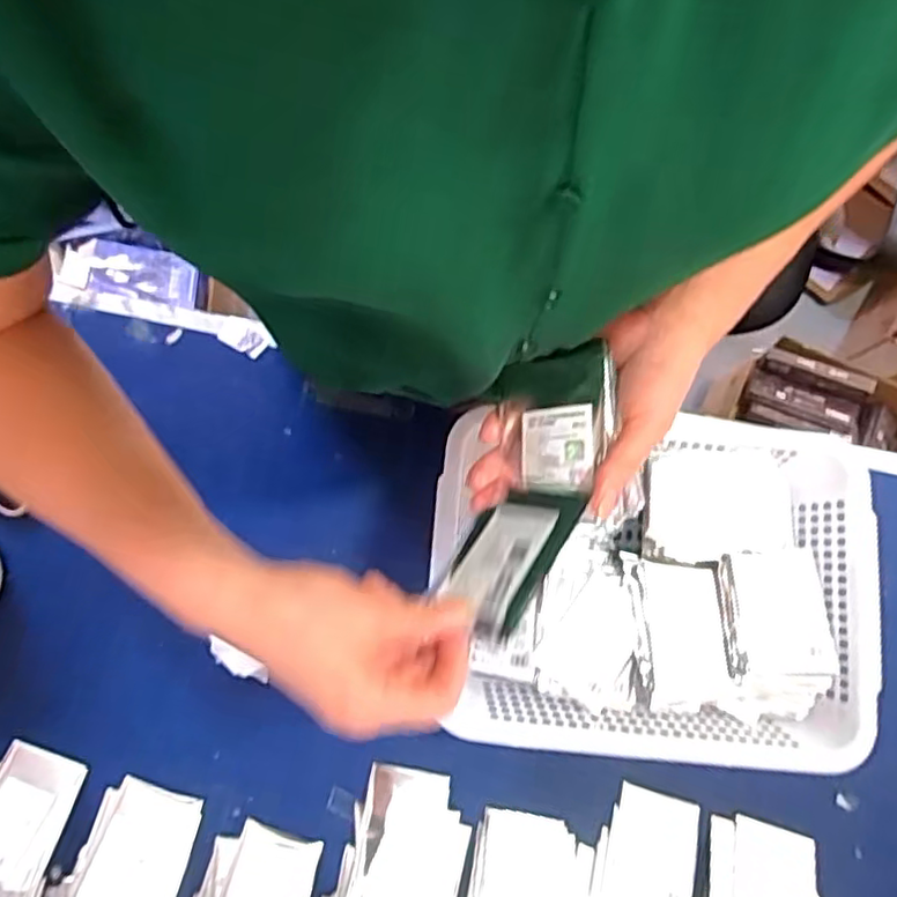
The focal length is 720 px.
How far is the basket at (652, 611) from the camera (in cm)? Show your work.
Edge pixels: (430, 574), (880, 574)
Physical span ~ 39.1 cm
Span in pixels = 880 - 430 = 450 px
Depth = focal length * physical span / span in pixels = 720 * 39.1 / 450 = 62.6 cm
